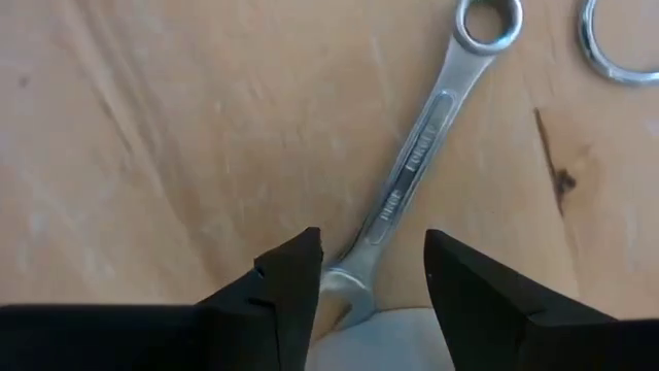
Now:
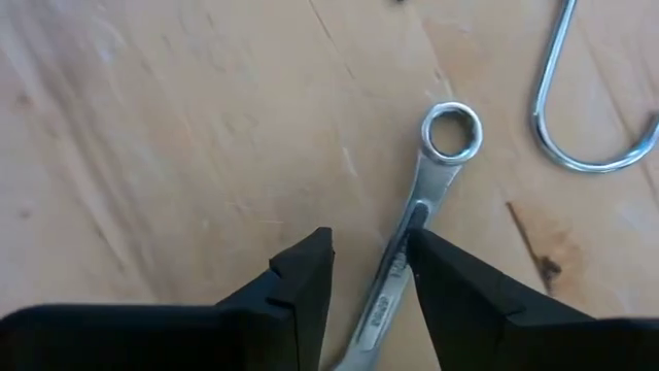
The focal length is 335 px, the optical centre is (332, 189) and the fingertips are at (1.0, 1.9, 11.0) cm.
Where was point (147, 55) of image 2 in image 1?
out of view
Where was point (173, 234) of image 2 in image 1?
[185, 115]
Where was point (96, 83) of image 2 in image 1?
out of view
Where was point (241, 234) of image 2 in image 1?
[255, 121]
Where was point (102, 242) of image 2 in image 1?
[109, 119]
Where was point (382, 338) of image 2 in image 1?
[391, 234]
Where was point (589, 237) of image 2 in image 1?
[613, 153]
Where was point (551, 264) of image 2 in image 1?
[567, 177]
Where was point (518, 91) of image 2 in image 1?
out of view
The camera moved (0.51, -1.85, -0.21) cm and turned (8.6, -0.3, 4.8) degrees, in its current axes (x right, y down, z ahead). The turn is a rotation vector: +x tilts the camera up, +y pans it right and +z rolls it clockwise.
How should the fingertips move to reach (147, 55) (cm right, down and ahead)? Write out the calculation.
Match in image 1: out of view, so can't triangulate
Estimated depth ≈ 10.4 cm
Right of the camera = (x − centre x) × depth ÷ focal length = (147 − 332) × 10.4 ÷ 335 = -5.7 cm
Down from the camera = (y − centre y) × depth ÷ focal length = (55 − 189) × 10.4 ÷ 335 = -4.2 cm
Offset = (right, down, depth) − fingertips = (-5.7, -4.2, 10.4) − (1.0, 1.9, 11.0) = (-6.7, -6.1, -0.6) cm
Would the fingertips close on that exact spot? no
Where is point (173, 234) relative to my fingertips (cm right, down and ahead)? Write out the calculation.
Match in image 1: (185, 115)
Lens distortion: small
With the camera's turn undone = (185, 115) rotated by (-8.6, 0.3, -4.8) degrees = (186, 179)
Parallax in y = 179 − 234 = -55 px
Pixels from centre = 179 − 189 = -10 px
Depth = (focal length × move down − pixels from centre × move ahead) ÷ parallax = (335 × (-1.85) − (-10) × (-0.21)) ÷ (-55) = (-619.75 − 2.1) ÷ (-55) = -621.85 ÷ (-55) = 11.3 cm
Right of the camera = (x − centre x) × depth ÷ focal length = (173 − 332) × 11.3 ÷ 335 = -5.4 cm
Down from the camera = (y − centre y) × depth ÷ focal length = (234 − 189) × 11.3 ÷ 335 = 1.5 cm
Offset = (right, down, depth) − fingertips = (-5.4, 1.5, 11.3) − (1.0, 1.9, 11.0) = (-6.4, -0.4, 0.3) cm
Would the fingertips close on that exact spot? no
